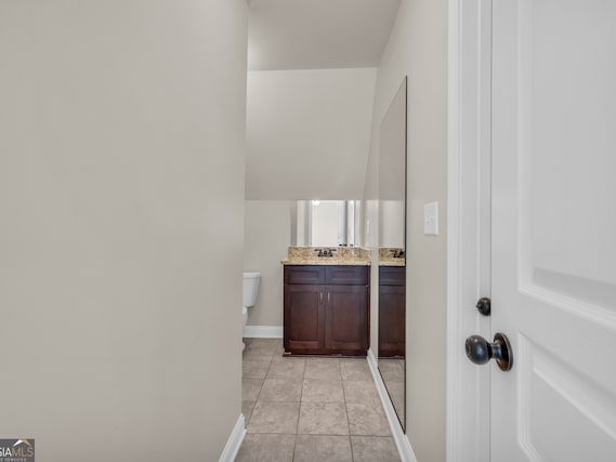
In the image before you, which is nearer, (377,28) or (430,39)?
(430,39)

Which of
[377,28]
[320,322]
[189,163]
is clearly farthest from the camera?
[320,322]

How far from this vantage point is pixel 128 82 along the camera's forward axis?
0.78 m

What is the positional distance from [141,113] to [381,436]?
195cm

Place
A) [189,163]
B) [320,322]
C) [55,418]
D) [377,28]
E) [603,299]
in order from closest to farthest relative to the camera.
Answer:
1. [603,299]
2. [55,418]
3. [189,163]
4. [377,28]
5. [320,322]

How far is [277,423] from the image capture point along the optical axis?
1864mm

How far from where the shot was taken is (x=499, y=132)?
78 cm

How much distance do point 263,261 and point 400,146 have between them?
2.16 meters

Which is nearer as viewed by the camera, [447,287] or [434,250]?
[447,287]

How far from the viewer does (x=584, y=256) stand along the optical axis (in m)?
0.52

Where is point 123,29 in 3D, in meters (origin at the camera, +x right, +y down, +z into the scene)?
(-0.44, -0.48, 0.75)

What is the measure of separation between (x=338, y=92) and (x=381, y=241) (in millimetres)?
1429

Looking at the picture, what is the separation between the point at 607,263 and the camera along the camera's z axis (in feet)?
1.55

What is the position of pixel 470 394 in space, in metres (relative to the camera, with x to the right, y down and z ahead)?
(0.47, 0.47, 0.90)

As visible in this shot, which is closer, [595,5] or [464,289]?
[595,5]

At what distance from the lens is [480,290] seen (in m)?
0.90

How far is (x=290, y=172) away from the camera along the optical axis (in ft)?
10.8

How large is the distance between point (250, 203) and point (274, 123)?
0.93 metres

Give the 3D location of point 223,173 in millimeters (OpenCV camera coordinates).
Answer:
(-389, -266, 1446)

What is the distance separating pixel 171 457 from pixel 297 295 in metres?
2.06

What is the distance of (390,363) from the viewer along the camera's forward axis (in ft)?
6.51

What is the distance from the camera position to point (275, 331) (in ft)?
11.3

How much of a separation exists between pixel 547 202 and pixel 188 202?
102cm
